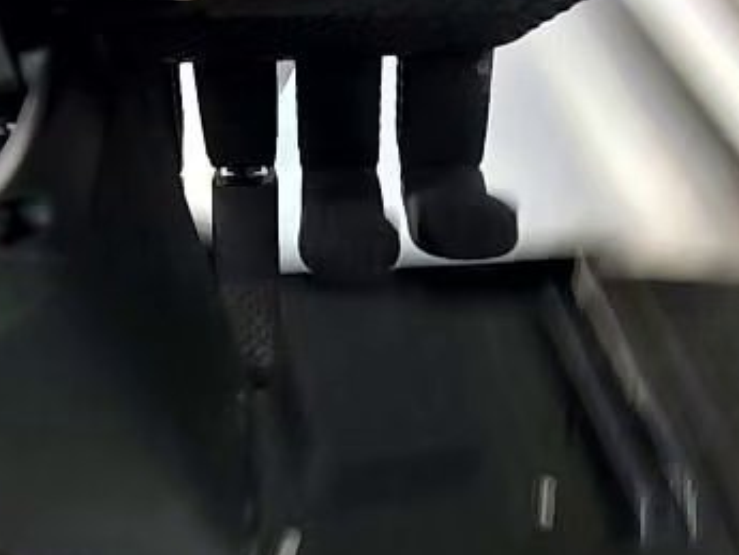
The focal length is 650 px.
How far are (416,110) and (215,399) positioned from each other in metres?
0.069

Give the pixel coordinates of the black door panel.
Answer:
[446, 433]

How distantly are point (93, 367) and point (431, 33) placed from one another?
61 millimetres

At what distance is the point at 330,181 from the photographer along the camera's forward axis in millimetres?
130

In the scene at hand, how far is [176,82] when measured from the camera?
3.94 inches

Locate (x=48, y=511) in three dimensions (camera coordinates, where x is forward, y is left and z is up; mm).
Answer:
(73, 38, -27)

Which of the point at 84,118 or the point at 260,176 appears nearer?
the point at 84,118

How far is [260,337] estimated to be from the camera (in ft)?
0.418

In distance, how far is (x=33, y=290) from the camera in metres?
0.053

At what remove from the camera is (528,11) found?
72mm

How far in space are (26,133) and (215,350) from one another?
4.6cm

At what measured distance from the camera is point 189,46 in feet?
0.267

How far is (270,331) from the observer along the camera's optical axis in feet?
0.426

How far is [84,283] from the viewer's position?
58 mm

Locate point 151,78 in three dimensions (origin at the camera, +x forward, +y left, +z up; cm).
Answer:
(7.9, 2.8, 2.6)

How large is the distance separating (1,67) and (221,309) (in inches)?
2.09

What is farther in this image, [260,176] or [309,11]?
[260,176]
